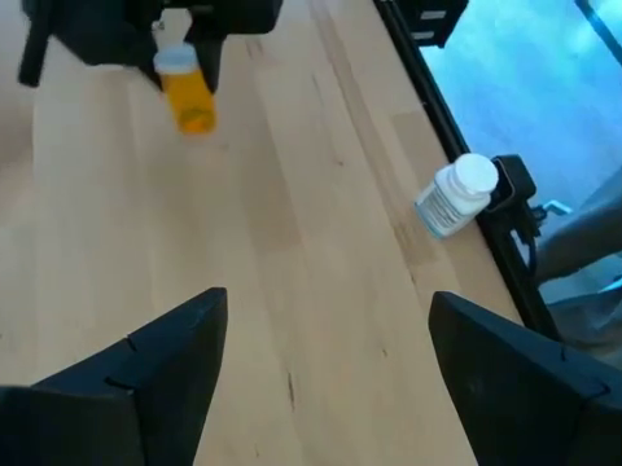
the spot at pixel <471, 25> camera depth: 177.4 centimetres
